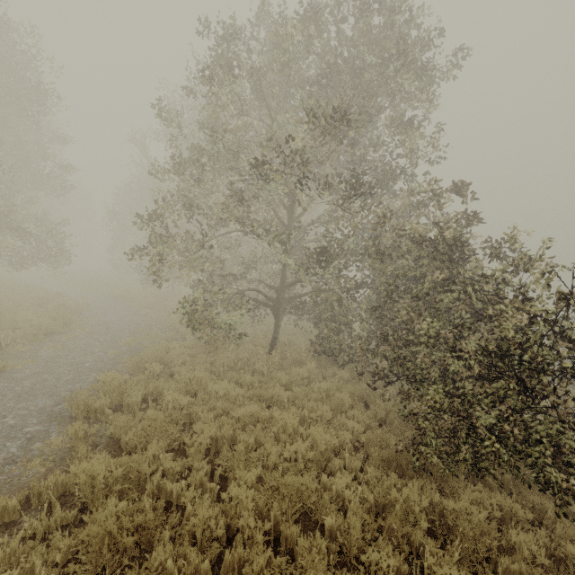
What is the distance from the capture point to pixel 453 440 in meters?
4.98

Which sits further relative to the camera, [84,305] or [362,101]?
[84,305]

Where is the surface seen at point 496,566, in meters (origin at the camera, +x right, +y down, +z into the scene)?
(2.88, 3.85, 3.97)

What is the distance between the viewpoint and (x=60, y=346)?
995 cm

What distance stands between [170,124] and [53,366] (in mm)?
7780

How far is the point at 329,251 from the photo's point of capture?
8453 millimetres

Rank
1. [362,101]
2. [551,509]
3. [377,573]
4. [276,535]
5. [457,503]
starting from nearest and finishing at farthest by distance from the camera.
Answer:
[377,573] → [276,535] → [457,503] → [551,509] → [362,101]

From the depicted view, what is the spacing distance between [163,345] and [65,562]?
783cm

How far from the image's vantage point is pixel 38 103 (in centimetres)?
1383

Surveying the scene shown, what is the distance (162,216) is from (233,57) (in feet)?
16.2

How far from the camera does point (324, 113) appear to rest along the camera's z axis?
5738mm

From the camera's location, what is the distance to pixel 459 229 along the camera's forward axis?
19.9 feet

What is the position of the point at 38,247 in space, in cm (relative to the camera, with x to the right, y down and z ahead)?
(-1398, -224, 1612)

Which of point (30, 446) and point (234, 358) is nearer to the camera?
point (30, 446)

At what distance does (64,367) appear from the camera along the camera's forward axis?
833 cm

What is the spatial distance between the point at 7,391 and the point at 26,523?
15.2 feet

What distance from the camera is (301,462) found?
5.52 metres

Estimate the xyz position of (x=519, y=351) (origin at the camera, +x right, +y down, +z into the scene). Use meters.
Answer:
(3.12, 0.86, 3.87)

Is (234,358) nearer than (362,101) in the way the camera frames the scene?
No

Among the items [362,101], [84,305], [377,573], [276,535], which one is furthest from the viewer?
[84,305]

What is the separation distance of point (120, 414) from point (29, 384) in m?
2.83

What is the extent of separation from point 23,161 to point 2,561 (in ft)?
66.8

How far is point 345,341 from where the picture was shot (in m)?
10.8
